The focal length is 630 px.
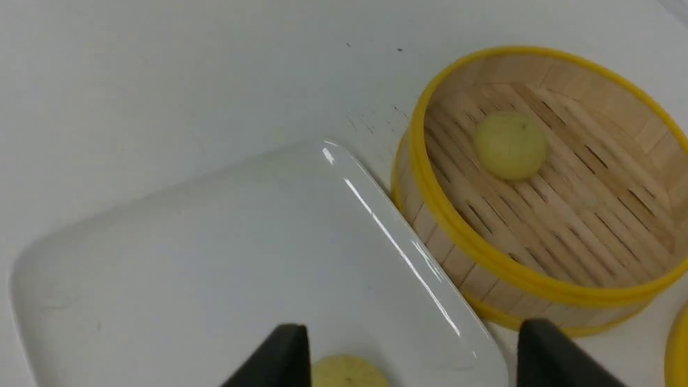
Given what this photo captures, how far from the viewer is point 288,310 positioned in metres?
0.405

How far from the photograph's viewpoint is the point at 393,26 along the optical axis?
58.6cm

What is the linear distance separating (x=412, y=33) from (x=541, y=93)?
0.442 ft

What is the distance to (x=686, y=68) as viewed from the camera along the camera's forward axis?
627 millimetres

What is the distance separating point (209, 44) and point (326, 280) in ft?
0.768

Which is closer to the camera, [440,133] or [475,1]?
[440,133]

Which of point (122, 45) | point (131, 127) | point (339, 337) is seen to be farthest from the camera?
point (122, 45)

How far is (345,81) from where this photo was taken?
53.5 cm

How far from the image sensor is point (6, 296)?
1.262 feet

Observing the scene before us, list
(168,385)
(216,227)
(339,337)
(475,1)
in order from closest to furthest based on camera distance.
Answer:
(168,385)
(339,337)
(216,227)
(475,1)

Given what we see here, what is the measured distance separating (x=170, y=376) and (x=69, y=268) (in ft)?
0.306

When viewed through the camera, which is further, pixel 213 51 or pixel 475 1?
pixel 475 1

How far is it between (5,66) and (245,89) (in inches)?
6.71

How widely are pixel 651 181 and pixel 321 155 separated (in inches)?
10.22

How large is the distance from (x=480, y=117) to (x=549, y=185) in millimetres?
76

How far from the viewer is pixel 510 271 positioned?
0.383m

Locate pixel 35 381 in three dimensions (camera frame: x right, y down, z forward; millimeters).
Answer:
(-167, 102, 357)

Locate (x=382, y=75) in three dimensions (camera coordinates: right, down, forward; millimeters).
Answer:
(34, -101, 546)

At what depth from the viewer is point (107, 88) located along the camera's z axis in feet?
1.603

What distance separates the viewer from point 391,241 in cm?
44.1

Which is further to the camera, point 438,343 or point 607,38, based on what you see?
point 607,38

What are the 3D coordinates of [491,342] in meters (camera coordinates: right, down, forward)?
(0.093, 0.094, 0.393)

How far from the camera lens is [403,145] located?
460mm
